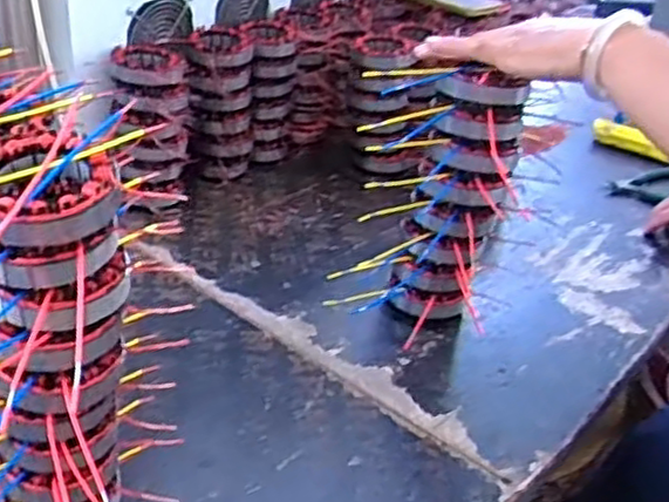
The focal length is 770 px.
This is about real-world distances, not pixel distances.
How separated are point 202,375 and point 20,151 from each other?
0.318m

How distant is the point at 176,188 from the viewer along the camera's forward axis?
0.967 meters

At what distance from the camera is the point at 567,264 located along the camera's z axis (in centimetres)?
96.6

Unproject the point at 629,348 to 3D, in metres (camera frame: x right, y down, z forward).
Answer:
(0.299, 0.101, 0.818)

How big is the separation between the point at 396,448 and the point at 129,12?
0.598 meters

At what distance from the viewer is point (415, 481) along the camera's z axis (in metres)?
0.640

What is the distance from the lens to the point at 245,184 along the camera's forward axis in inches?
41.82

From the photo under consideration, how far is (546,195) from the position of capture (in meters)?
1.122

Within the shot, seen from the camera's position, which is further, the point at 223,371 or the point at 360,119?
the point at 360,119

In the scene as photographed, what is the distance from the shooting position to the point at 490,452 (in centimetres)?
68.0

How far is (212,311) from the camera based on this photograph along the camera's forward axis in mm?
799

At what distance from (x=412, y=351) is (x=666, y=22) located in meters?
1.649

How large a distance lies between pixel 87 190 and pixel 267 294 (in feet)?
1.399

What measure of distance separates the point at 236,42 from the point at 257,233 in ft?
0.837

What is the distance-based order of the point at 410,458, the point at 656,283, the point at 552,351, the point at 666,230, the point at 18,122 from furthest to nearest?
the point at 666,230
the point at 656,283
the point at 552,351
the point at 410,458
the point at 18,122

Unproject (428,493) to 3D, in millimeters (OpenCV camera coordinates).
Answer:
(75, 197, 632)

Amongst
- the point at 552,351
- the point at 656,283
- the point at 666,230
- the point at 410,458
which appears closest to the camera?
the point at 410,458

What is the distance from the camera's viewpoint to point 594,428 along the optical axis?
1346 mm

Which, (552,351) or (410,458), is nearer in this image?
(410,458)

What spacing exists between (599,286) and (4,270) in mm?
705

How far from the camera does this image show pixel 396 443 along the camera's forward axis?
67.1cm

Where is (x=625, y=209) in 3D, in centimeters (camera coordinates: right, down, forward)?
(39.2, -5.5, 110.0)

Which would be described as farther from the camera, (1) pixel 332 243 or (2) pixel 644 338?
(1) pixel 332 243
